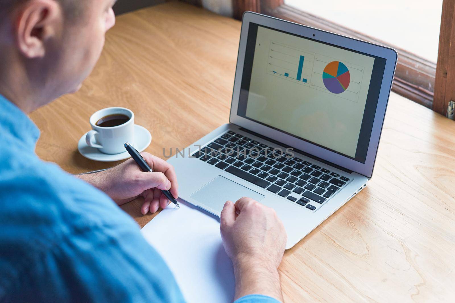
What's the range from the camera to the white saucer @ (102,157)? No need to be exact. ~46 in
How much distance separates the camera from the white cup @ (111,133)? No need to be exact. ~46 in
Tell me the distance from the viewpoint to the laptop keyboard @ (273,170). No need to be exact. ~44 in
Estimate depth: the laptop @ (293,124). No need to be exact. ~46 in
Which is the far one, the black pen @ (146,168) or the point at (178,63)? the point at (178,63)
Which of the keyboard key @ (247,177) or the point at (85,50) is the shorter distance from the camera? the point at (85,50)
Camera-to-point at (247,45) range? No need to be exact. ~47 in
